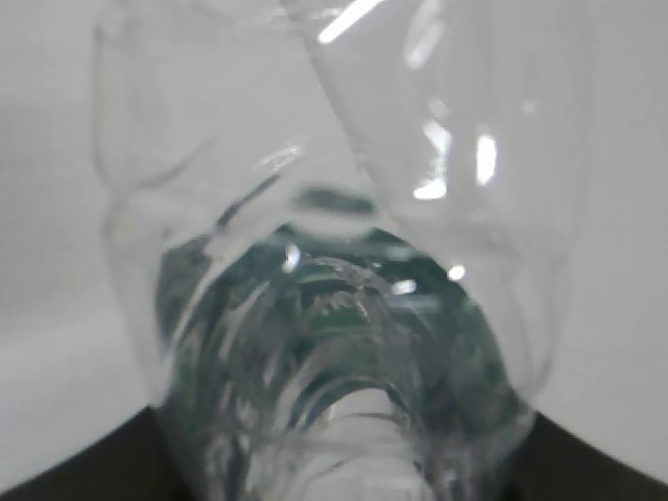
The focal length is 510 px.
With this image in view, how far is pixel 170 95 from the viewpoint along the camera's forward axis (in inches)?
12.91

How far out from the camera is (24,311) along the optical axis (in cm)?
30.5

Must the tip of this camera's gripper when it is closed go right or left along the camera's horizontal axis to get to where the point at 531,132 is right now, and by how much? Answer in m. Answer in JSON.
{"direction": "right", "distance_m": 0.140}

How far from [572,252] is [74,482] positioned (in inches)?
14.97

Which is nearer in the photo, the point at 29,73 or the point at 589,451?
the point at 589,451

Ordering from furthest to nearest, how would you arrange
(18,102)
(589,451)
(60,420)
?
(18,102), (60,420), (589,451)

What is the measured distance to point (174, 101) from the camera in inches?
12.92

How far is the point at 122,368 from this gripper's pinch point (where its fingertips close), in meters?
0.253

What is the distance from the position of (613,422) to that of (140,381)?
0.354 m

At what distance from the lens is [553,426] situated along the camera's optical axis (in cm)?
7.5

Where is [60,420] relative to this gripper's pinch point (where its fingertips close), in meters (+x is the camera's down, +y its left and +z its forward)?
(0.081, 0.156, 0.172)

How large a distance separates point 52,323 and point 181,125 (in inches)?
5.66

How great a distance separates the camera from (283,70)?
1.083ft

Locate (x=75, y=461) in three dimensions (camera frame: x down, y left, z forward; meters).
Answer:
(0.030, 0.034, 0.067)

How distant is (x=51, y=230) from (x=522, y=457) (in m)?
0.341

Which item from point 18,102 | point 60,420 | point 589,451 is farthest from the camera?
point 18,102

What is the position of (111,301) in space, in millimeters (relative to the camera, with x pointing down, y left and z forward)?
(46, 149, 341)

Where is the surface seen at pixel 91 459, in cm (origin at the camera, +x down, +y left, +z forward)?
(3.0, 3.2, 6.7)

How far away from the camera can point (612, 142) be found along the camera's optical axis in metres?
0.368

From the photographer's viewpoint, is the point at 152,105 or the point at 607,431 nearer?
the point at 152,105

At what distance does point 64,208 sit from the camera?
1.138 feet

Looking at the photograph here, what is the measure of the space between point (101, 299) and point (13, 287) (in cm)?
5.1

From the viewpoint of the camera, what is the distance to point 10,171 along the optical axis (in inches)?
13.17

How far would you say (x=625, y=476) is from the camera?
2.46 inches

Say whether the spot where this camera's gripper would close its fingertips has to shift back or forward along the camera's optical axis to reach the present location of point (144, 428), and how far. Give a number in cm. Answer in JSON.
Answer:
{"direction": "back", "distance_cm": 4.6}

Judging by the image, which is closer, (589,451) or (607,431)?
(589,451)
